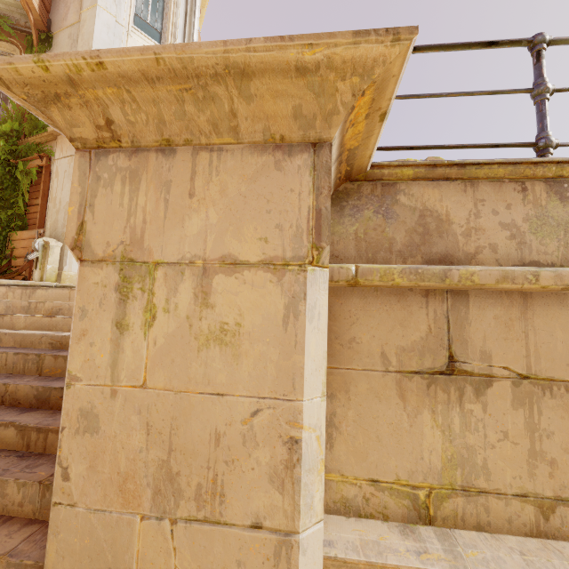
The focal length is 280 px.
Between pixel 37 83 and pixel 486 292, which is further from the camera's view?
pixel 486 292

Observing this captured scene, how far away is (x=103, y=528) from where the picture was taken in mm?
1108

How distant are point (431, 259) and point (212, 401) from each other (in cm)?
145

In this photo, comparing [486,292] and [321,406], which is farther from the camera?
[486,292]

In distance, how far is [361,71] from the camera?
1021mm

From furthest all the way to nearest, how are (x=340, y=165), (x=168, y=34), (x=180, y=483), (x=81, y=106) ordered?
(x=168, y=34)
(x=340, y=165)
(x=81, y=106)
(x=180, y=483)

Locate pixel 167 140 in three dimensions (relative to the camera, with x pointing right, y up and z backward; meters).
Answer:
(-0.51, 0.63, -1.25)

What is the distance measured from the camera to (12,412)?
2.21m

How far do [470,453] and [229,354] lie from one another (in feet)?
4.87

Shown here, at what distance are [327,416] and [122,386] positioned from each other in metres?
1.12

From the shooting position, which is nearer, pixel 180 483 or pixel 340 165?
pixel 180 483

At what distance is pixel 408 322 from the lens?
1.69m

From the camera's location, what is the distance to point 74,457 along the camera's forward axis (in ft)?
3.78

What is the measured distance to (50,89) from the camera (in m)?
1.16

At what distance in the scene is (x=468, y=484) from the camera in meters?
1.56

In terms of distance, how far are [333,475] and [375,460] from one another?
256 mm

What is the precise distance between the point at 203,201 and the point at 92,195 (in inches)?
20.5

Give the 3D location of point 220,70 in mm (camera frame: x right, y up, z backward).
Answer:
(-235, 792, -1054)

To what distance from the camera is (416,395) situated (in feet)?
5.39

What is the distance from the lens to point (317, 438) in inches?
43.8

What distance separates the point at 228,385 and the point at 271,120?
42.6 inches

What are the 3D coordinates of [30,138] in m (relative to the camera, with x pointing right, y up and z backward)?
(-7.68, 4.43, -8.61)

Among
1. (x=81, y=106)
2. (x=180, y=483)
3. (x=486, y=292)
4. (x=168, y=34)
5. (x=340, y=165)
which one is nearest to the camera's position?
(x=180, y=483)
